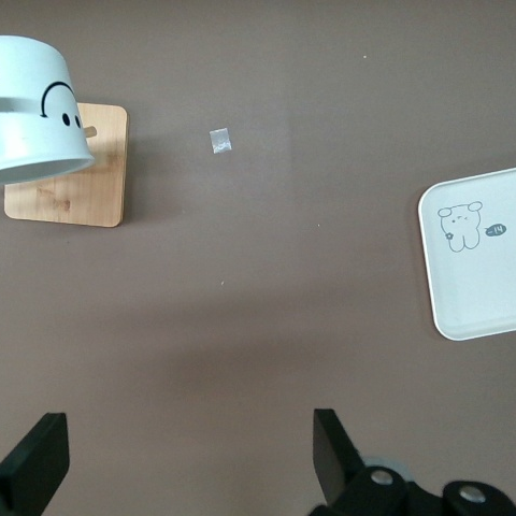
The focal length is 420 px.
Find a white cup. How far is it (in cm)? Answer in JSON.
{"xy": [16, 123], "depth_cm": 27.9}
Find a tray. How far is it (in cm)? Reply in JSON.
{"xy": [489, 225], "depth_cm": 55.9}
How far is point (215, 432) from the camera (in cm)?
60.3
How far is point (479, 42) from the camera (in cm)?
53.2
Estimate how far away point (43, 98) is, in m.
0.287
